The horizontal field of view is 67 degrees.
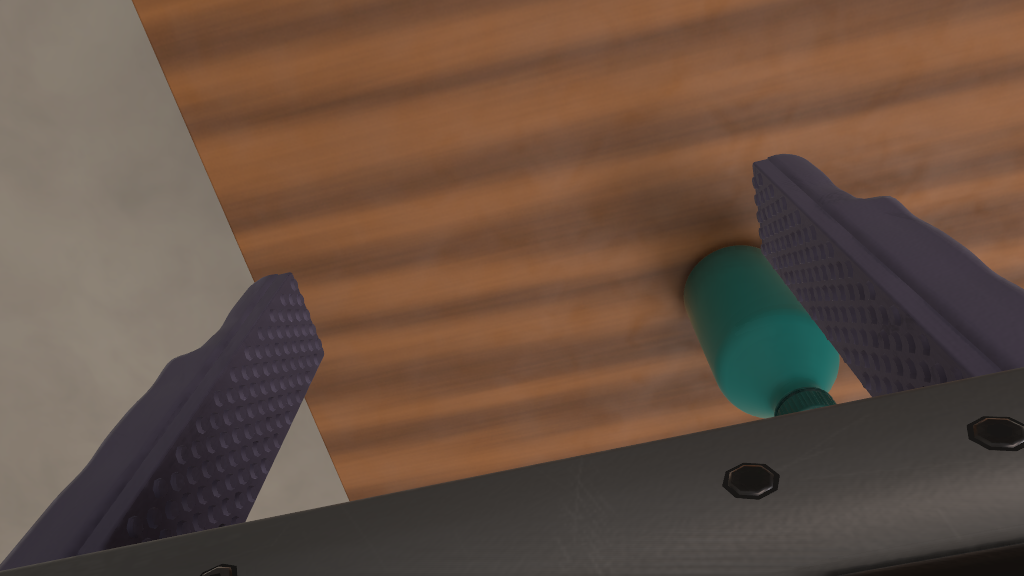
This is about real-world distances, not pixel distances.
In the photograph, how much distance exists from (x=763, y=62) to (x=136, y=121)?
1.092 metres

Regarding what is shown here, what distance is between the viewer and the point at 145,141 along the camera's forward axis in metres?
1.260

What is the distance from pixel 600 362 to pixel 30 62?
1119 millimetres

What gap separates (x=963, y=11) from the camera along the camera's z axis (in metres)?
0.465

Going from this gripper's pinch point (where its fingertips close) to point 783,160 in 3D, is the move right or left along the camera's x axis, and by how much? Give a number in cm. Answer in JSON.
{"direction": "right", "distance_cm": 5.6}

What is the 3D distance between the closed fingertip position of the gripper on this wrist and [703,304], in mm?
330

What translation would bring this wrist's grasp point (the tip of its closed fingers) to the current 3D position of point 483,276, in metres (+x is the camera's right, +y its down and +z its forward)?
(-0.024, -0.002, 0.358)

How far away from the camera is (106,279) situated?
1367 millimetres

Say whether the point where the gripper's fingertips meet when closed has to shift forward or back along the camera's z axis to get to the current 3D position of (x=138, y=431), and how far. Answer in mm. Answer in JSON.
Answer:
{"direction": "back", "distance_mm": 58}

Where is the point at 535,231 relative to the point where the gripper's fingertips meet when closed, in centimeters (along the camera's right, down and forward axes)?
(1.3, -3.3, 34.3)

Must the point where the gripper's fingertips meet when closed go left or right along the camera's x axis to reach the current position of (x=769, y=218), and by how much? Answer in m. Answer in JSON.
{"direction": "right", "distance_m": 0.053}

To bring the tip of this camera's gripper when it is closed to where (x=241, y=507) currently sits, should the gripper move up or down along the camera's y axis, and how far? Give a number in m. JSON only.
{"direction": "down", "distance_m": 0.046}

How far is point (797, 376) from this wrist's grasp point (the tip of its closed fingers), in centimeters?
27.8

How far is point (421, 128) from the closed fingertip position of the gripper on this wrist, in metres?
0.334

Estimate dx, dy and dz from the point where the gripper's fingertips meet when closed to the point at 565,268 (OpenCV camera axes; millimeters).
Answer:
(34, -8, 354)

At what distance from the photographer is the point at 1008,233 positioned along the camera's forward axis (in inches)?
20.65

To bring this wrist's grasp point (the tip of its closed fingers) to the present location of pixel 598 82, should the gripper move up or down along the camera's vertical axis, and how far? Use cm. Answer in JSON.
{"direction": "up", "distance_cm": 12.4}

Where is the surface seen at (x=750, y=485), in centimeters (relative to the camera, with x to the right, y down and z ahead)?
(2.0, 1.7, 6.6)

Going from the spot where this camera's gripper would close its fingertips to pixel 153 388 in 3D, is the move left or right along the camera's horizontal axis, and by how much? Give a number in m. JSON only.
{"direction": "left", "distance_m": 0.070}

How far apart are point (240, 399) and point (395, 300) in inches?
15.97
